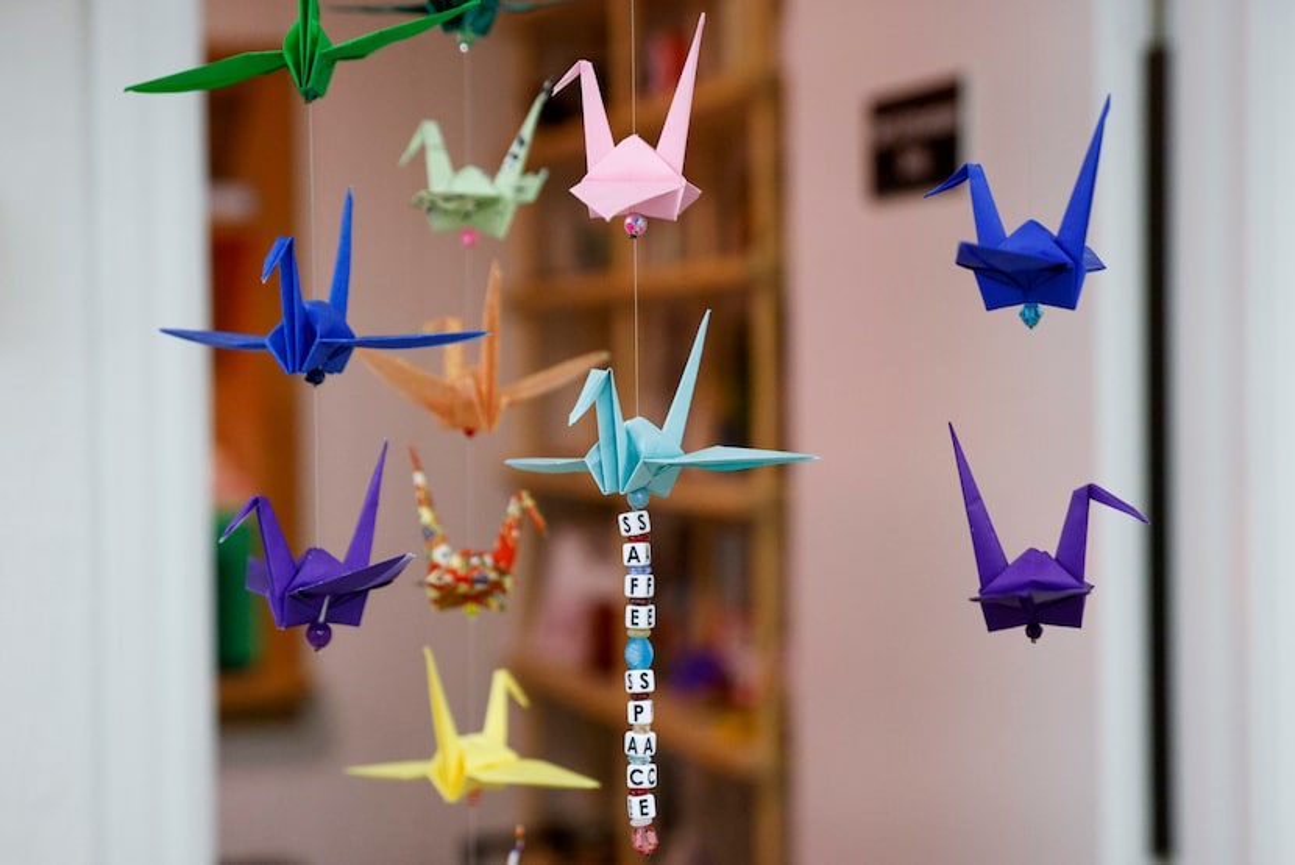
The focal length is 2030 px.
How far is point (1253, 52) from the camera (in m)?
0.61
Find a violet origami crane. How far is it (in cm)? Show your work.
Position in the image: (315, 320)
Edge pixels: (163, 330), (484, 333)
Size in the image = sqrt((484 - 163)**2 + (333 - 330)**2) = 321 px
Actual size ~ 7.2 cm
Depth = focal length * actual size / size in the image = 2030 * 7.2 / 321 = 45.5 cm
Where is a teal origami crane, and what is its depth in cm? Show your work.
Position in the image: (645, 442)
Edge pixels: (507, 461), (816, 458)
Size in the image = sqrt((816 - 507)**2 + (461 - 458)**2) = 309 px
Actual size ~ 6.9 cm
Depth = focal length * actual size / size in the image = 2030 * 6.9 / 309 = 45.3 cm
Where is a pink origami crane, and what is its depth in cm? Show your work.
Position in the image: (634, 155)
Edge pixels: (624, 214), (702, 14)
Size in the image = sqrt((702 - 624)**2 + (214 - 14)**2) = 215 px
Actual size ~ 4.8 cm
Depth = focal length * actual size / size in the image = 2030 * 4.8 / 215 = 45.3 cm
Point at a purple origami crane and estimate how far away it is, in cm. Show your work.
Position in the image: (1033, 567)
Edge pixels: (950, 423), (1064, 626)
Size in the image = sqrt((1064 - 950)**2 + (626 - 423)**2) = 233 px
Actual size ~ 5.3 cm
Depth = focal length * actual size / size in the image = 2030 * 5.3 / 233 = 46.2 cm
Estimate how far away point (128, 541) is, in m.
0.55
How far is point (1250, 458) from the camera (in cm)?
62.7
